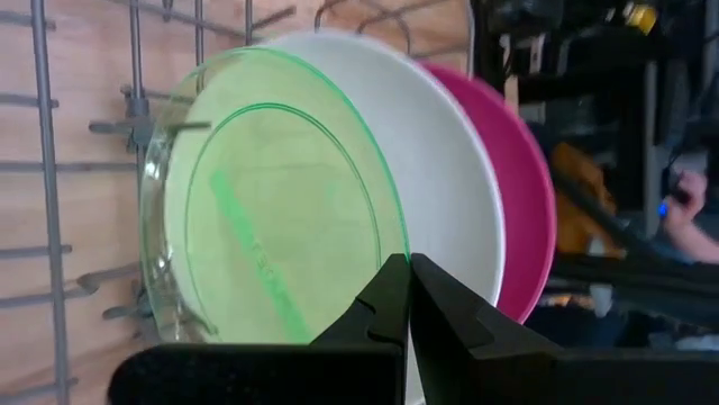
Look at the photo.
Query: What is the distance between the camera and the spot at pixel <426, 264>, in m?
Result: 0.092 metres
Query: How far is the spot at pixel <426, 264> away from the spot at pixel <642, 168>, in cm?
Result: 85.3 centimetres
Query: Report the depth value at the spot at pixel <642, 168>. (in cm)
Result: 73.4 centimetres
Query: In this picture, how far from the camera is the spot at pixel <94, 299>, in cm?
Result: 21.8 centimetres
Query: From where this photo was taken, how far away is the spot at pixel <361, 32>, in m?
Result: 0.381 metres
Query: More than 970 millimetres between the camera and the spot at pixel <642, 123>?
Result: no
